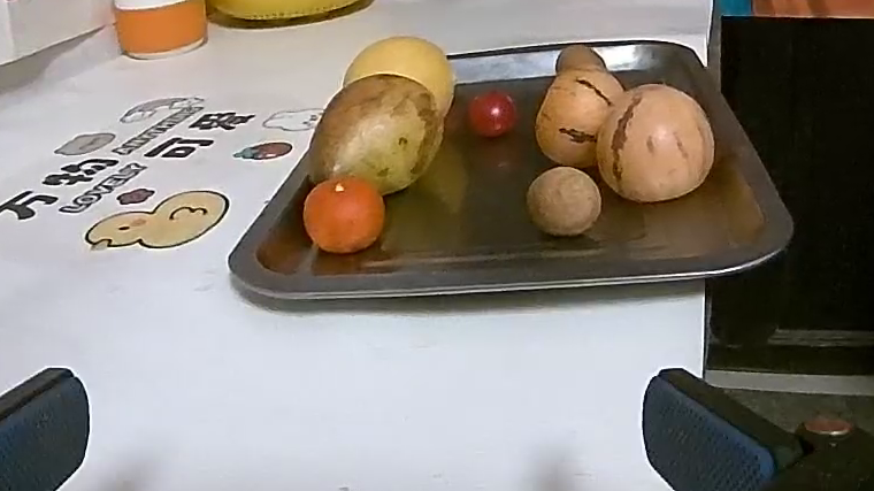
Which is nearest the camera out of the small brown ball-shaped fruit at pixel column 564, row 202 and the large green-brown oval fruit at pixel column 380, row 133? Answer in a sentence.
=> I'd say the small brown ball-shaped fruit.
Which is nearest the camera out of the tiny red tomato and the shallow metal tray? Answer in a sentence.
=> I'd say the shallow metal tray.
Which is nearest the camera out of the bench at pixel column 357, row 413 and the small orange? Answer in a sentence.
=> I'd say the bench.
